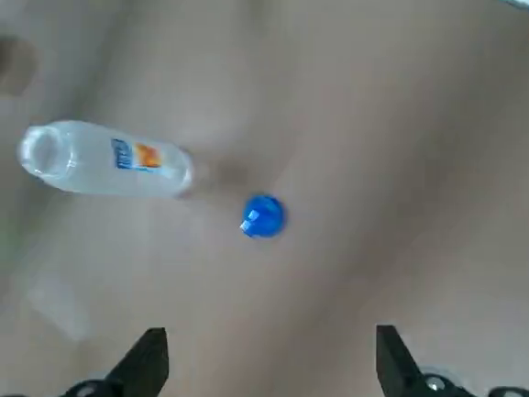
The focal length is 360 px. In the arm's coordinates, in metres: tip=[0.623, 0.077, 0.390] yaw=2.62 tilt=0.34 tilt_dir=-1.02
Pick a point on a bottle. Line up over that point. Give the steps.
Bottle: pixel (106, 159)
Going straight down, the gripper lands at: (367, 251)
Error right in the image ≈ -0.297 m
Error up in the image ≈ 0.124 m
Image right, in the arm's axes = (cos(yaw), sin(yaw)) = (cos(2.62), sin(2.62)) = (-0.867, 0.498)
Image up, in the arm's axes = (-sin(yaw), cos(yaw)) = (-0.498, -0.867)
Move = error right * image right + error up * image up = -0.297 * (-0.867, 0.498) + 0.124 * (-0.498, -0.867) = (0.196, -0.255) m
Goal = tip + move = (0.623, 0.077) + (0.196, -0.255) = (0.819, -0.178) m
Length of the move = sqrt(0.196^2 + (-0.255)^2) = 0.322 m
Lined up before moving (within 0.02 m)? 0.322 >= 0.02, so no
